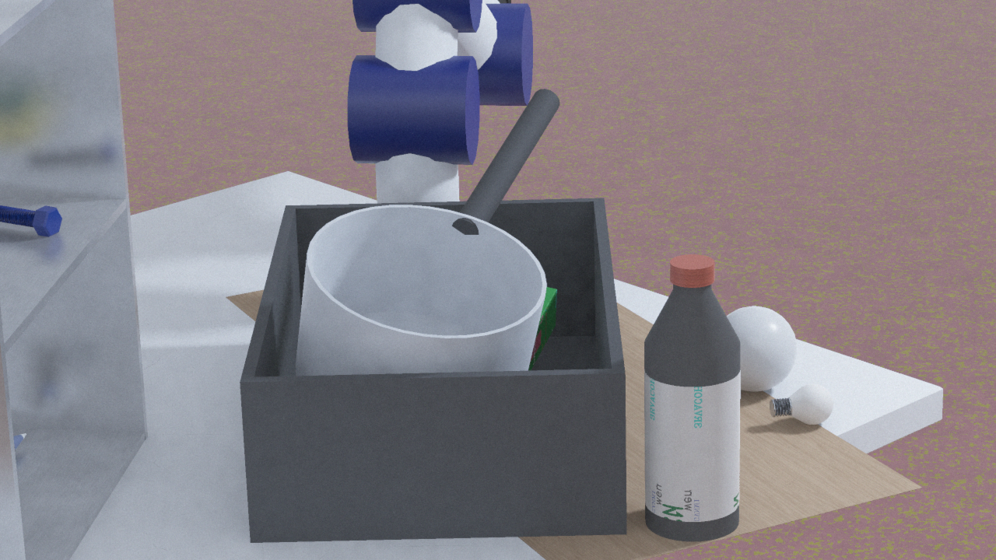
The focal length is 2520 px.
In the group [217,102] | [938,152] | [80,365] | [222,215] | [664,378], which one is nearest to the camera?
[664,378]

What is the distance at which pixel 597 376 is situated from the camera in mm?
1697

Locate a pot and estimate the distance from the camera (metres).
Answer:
[427, 281], 1.870 metres

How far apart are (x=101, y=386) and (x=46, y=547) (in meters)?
0.205

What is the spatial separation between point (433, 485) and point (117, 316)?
0.308 meters

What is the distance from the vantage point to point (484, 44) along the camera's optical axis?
2.179 m

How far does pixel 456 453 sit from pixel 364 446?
0.063 meters

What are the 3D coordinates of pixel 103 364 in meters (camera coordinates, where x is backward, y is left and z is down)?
(-1.896, 0.297, 0.064)

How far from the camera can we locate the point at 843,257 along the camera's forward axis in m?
4.865

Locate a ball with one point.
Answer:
(763,347)

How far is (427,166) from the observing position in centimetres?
208.5

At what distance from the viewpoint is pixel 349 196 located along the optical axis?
8.085 feet

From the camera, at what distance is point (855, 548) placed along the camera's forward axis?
12.066 ft

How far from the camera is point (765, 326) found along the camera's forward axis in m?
1.939

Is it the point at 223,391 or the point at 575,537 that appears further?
the point at 223,391

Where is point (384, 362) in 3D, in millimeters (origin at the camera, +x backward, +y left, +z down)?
(-1714, 77, 56)

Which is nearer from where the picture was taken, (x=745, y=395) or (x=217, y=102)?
(x=745, y=395)

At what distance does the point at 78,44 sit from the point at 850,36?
480.4 cm

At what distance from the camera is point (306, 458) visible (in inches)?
67.65
